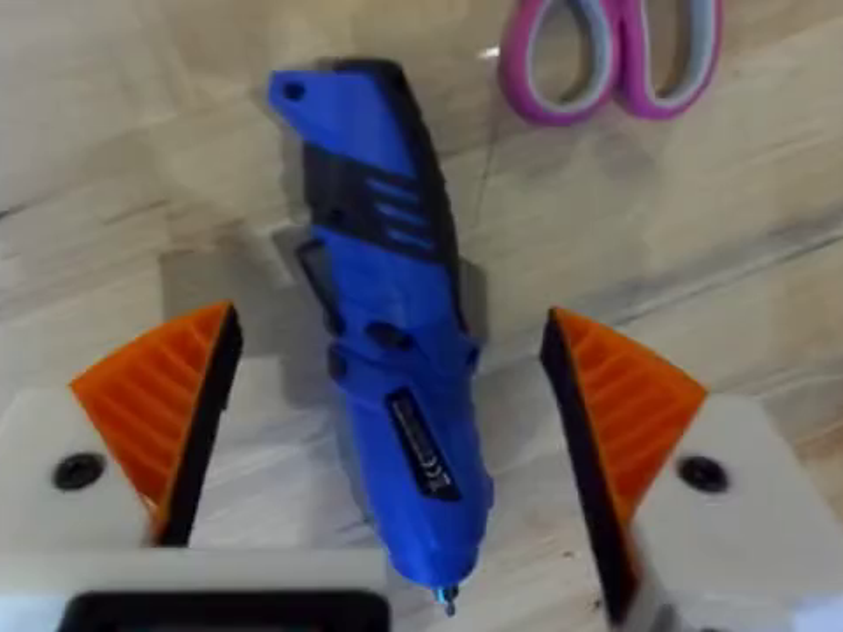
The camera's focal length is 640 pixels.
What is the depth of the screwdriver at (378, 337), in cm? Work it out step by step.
Real size ≈ 4.9 cm
Edge pixels: (330, 347), (466, 321)
Apparent size = sqrt((466 - 330)^2 + (347 - 321)^2) = 138 px
Distance from the camera = focal length * real size / apparent size = 640 * 4.9 / 138 = 22.7 cm
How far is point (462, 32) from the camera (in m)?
0.24
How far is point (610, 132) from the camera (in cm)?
25.8
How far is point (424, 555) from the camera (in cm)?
24.3
